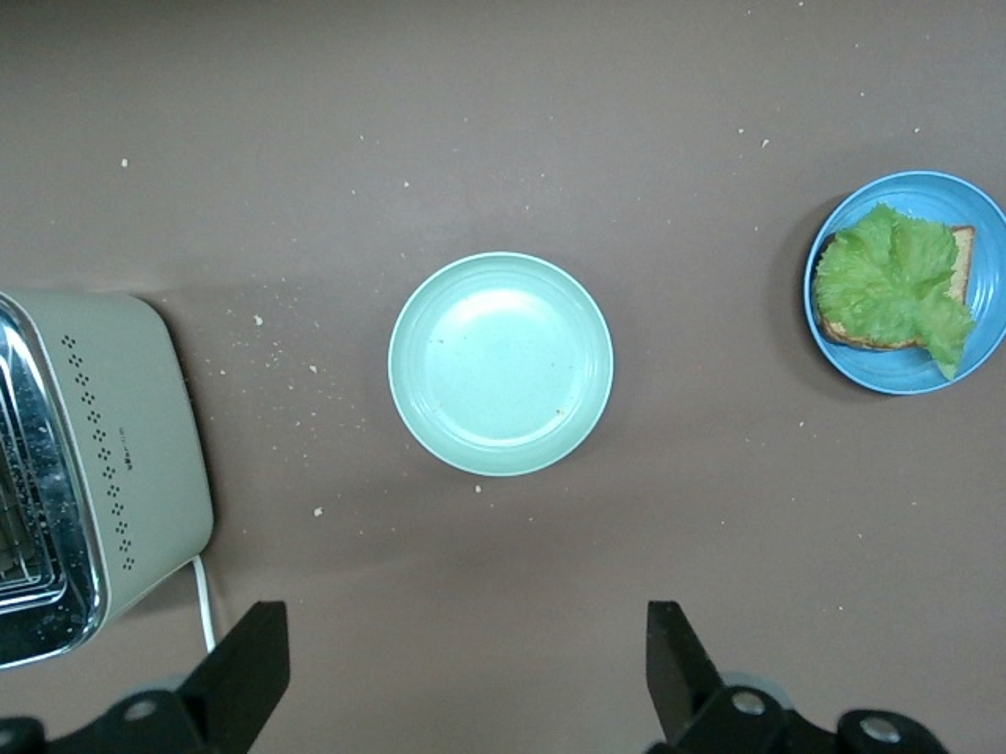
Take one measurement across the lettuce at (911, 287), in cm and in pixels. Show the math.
Actual size ≈ 13.9 cm
Edge pixels: (824, 252), (968, 310)
Size in pixels = sqrt((968 - 824)^2 + (310 - 252)^2) = 155 px
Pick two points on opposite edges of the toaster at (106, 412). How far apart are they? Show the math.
Actual size ≈ 24.9 cm
Edge pixels: (106, 294), (106, 622)
Size in pixels = 622 - 294 = 328 px
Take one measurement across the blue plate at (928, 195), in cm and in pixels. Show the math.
Actual size ≈ 19.9 cm
Edge pixels: (904, 173), (904, 393)
Size in pixels = 393 - 173 = 220 px
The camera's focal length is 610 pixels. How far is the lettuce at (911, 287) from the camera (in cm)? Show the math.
Depth = focal length * actual size / size in pixels = 610 * 13.9 / 155 = 54.7 cm
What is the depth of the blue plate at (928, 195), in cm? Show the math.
Depth = focal length * actual size / size in pixels = 610 * 19.9 / 220 = 55.2 cm
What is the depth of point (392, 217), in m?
0.544
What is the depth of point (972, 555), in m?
0.595
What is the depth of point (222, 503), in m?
0.566
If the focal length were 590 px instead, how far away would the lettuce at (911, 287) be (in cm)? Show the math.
Depth = focal length * actual size / size in pixels = 590 * 13.9 / 155 = 52.9 cm
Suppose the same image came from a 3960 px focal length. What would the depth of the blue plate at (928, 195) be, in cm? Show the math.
Depth = focal length * actual size / size in pixels = 3960 * 19.9 / 220 = 358.2 cm
